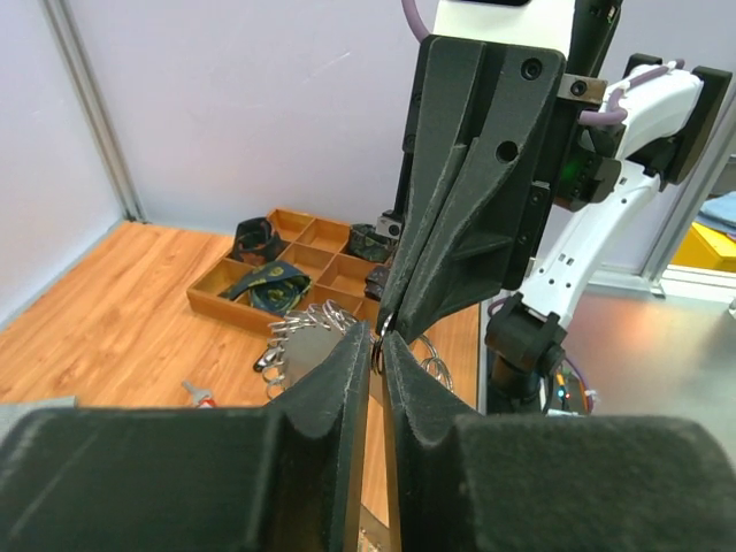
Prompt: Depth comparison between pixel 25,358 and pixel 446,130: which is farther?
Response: pixel 25,358

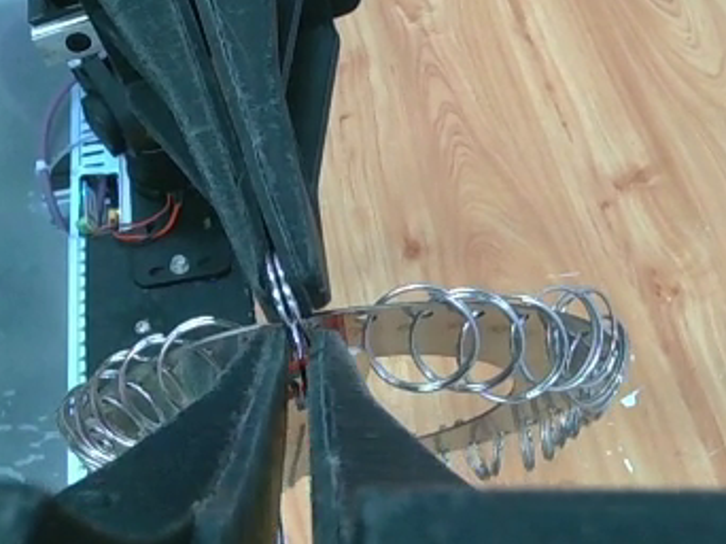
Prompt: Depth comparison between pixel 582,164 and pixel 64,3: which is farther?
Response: pixel 582,164

